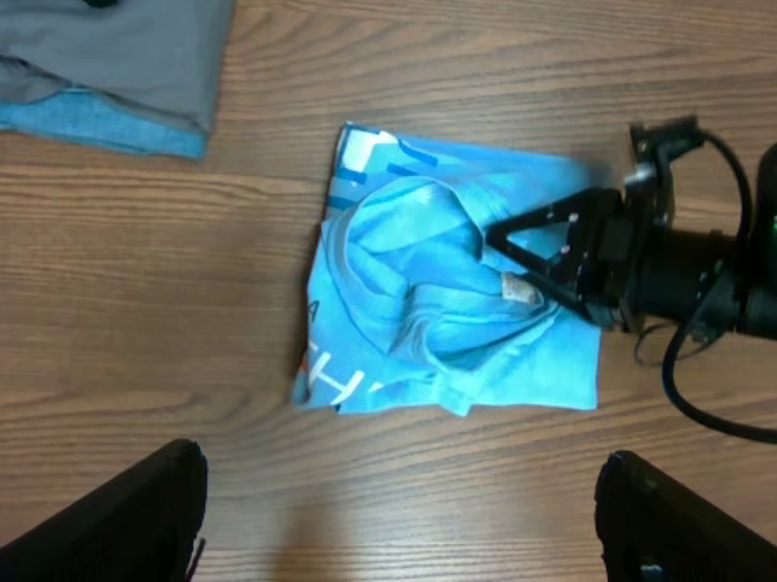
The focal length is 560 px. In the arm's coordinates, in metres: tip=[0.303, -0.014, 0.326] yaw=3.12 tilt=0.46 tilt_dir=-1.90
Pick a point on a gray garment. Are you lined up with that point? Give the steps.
Gray garment: pixel (33, 44)
Where the gripper would land: (341, 313)
Offset right in the image ≈ -0.181 m
Offset up in the image ≈ 0.160 m
Image right, in the arm's axes = (cos(yaw), sin(yaw)) = (cos(3.12), sin(3.12)) = (-1.000, 0.022)
Image up, in the arm's axes = (-sin(yaw), cos(yaw)) = (-0.022, -1.000)
Move = offset right × image right + offset up × image up = -0.181 × (-1.000, 0.022) + 0.160 × (-0.022, -1.000) = (0.177, -0.164) m
New position = tip + move = (0.303, -0.014) + (0.177, -0.164) = (0.480, -0.178) m
Distance to move = √(0.177² + (-0.164)²) = 0.241 m
Lined up (within 0.02 m)? 0.241 ≥ 0.02, so no
